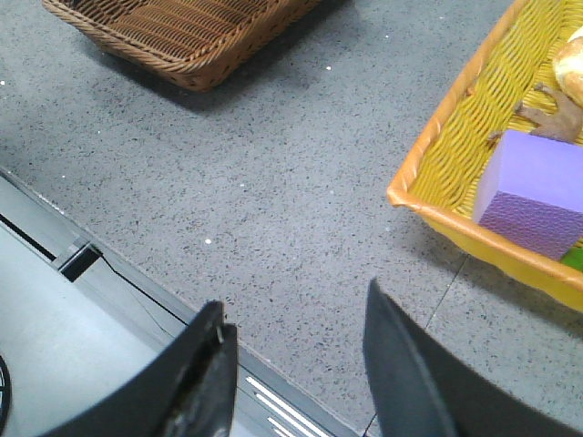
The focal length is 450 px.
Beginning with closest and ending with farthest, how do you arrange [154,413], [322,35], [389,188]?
[154,413], [389,188], [322,35]

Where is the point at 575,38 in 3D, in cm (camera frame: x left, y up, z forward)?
(-26.1, 15.4, 41.2)

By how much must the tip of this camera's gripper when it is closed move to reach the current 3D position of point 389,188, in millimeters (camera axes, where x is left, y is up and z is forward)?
(-62, 44, 174)

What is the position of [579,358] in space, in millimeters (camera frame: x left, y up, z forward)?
(-192, -99, 297)

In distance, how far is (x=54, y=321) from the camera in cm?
128.7

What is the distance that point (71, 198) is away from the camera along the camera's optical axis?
40.6 cm

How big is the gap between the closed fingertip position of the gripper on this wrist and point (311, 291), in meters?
0.224

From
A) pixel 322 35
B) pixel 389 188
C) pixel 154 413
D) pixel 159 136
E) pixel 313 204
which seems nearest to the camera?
pixel 154 413

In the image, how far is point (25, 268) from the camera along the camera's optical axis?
139.9 cm

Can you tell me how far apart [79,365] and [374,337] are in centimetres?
130.7

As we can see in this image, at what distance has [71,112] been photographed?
475mm

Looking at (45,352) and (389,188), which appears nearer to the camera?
(389,188)

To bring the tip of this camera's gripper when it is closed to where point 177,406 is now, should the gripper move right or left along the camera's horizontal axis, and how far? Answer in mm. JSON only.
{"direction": "left", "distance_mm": 20}

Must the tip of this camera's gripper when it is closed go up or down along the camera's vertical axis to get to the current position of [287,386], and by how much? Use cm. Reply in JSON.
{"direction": "down", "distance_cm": 9.0}

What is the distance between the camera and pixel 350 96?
0.461 m

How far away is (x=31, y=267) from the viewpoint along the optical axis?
1399 mm

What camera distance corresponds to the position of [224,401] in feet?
0.329

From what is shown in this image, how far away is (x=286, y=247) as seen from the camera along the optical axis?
36.2cm

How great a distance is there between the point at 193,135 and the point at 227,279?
16.6 cm

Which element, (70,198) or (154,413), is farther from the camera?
(70,198)

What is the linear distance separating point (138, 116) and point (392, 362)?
1.422 feet

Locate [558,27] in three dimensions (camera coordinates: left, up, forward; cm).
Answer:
(-27.9, 18.6, 46.7)

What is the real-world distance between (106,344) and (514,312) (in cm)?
116.6

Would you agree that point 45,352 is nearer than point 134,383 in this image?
No

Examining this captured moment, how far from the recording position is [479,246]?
0.276 metres

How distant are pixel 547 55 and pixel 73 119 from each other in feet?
1.605

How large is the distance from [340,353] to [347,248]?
3.28 inches
